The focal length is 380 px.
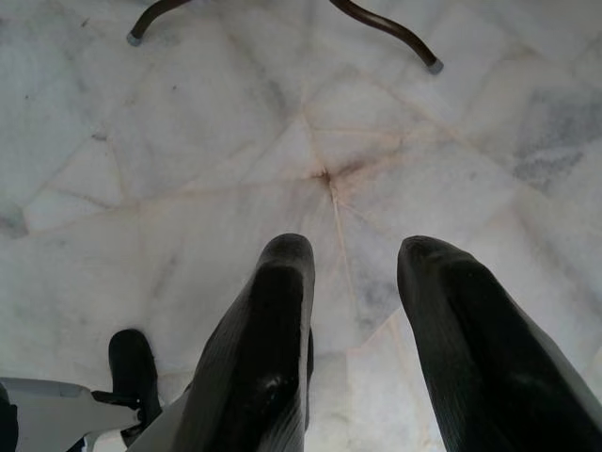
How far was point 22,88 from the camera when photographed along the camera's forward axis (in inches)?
32.28

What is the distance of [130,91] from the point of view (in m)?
0.791

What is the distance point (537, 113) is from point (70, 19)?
103.3 centimetres

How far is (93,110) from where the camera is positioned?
0.786 m

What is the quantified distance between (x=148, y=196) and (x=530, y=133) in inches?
29.74

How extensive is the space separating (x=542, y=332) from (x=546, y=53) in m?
0.965

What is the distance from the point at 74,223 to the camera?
72.8cm

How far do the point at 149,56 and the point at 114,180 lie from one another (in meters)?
0.285

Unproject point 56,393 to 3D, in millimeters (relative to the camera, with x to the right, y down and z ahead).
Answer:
(-267, 186, 414)

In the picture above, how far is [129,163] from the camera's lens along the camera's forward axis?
0.749 metres

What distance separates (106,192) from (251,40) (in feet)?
1.421

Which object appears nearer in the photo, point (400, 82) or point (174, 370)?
point (174, 370)

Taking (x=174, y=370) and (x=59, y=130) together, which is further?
(x=59, y=130)

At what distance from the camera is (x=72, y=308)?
69.5 cm

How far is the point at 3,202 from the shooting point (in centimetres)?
74.7

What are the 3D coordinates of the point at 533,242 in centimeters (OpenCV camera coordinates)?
(42.4, 3.5, 68.8)

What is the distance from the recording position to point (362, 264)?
0.684 metres

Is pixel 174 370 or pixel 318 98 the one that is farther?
pixel 318 98

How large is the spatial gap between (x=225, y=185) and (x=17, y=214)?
414 mm

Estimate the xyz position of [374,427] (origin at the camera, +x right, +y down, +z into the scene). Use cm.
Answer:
(12.3, 34.1, 62.9)

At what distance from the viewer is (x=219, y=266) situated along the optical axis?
695mm
